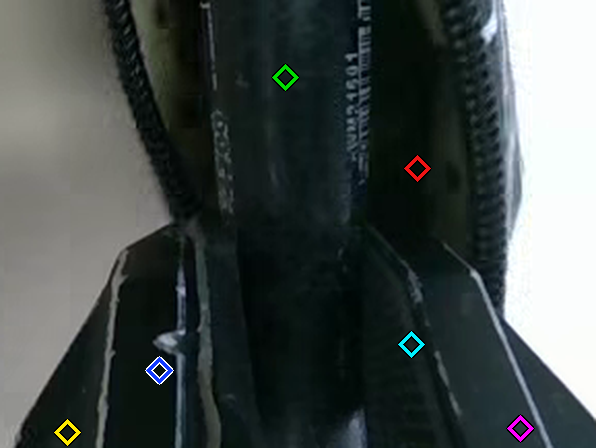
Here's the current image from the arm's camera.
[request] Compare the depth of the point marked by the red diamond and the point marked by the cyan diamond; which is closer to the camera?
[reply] the point marked by the cyan diamond
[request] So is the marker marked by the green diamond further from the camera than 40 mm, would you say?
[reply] yep
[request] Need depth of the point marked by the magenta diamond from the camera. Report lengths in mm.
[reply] 66 mm
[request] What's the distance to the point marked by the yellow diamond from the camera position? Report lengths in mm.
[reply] 62 mm
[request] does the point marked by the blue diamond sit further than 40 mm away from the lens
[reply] yep
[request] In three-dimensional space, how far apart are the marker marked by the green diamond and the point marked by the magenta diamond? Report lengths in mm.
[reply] 40 mm
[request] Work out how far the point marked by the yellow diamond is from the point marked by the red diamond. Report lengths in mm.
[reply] 53 mm
